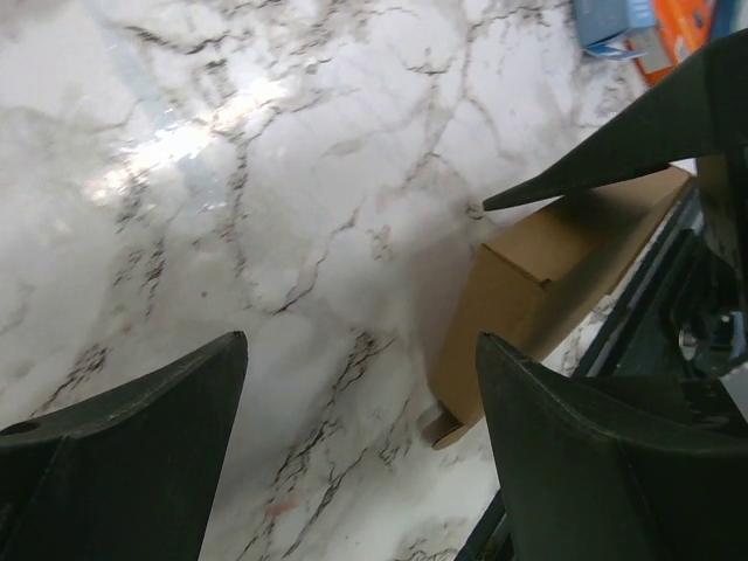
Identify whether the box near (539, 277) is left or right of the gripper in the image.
From the hand's current position, the box near (539, 277) is to the right.

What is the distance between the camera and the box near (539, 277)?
The camera is separated from the box near (539, 277) by 5.6 inches.

